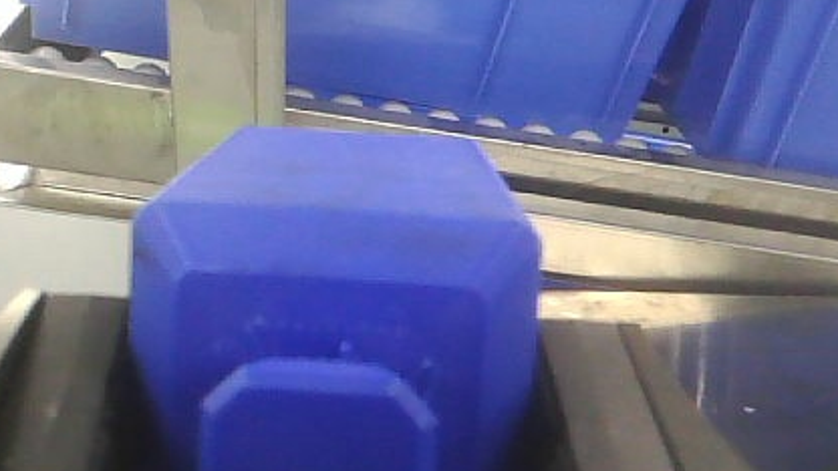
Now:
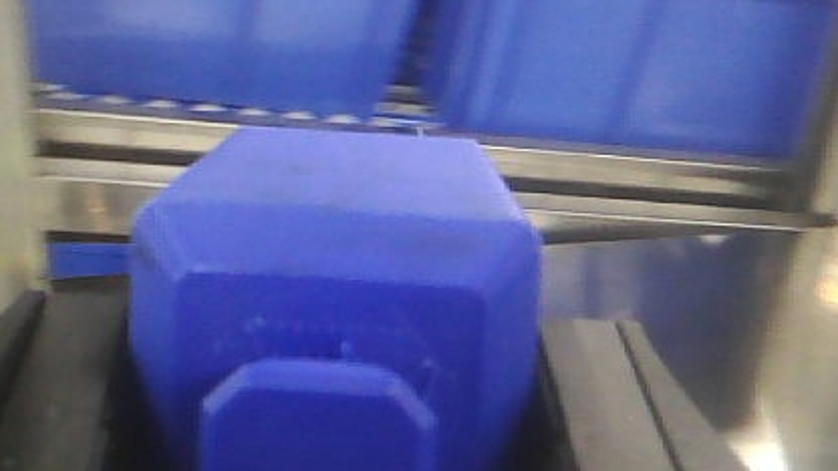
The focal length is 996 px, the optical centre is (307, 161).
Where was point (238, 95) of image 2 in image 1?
[479, 104]
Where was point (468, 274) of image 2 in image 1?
moved
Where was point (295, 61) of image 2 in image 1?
[541, 71]
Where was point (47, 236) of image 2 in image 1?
hidden
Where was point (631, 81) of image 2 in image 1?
out of view
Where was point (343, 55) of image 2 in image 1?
[594, 68]
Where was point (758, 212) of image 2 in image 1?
out of view
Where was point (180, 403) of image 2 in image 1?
on the gripper
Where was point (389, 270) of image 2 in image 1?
moved
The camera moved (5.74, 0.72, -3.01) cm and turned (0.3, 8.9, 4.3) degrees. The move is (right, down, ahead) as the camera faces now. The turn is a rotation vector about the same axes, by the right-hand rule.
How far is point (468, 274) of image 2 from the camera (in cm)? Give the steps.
In image 1: it moved, so can't triangulate
Depth by eye ≈ 9.1 cm
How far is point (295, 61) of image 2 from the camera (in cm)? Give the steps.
In image 1: (541, 71)
Lens distortion: small
With the camera's turn undone = (541, 71) rotated by (-0.3, -8.9, -4.3) degrees = (375, 67)
Shift in x = 375 − 295 = 80 px
Pixels from centre = 375 − 307 = 68 px
Depth = (focal length × move right − pixels from centre × move ahead) / shift = (996 × 5.74 − 68 × (-3.01)) / 80 = (5717.04 − (-204.68)) / 80 = 5921.72 / 80 = 74.0 cm
